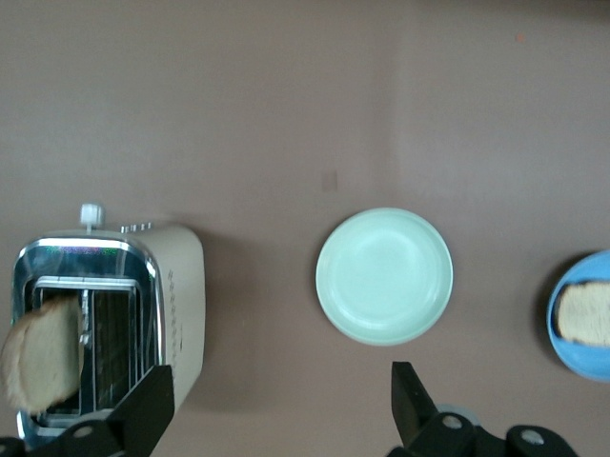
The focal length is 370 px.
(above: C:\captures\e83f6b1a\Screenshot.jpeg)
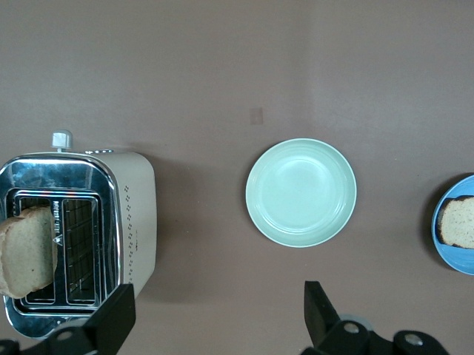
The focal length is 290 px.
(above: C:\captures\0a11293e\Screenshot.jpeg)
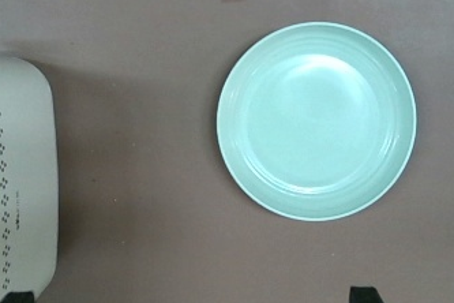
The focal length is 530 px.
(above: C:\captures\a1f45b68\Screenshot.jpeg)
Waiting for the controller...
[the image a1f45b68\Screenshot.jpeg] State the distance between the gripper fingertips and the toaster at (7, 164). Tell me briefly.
Estimated at 29.2 cm.
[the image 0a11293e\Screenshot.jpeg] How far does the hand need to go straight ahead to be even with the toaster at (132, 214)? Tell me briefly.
Estimated 23.8 cm.
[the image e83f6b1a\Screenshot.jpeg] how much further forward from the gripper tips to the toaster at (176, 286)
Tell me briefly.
Close to 25.4 cm.
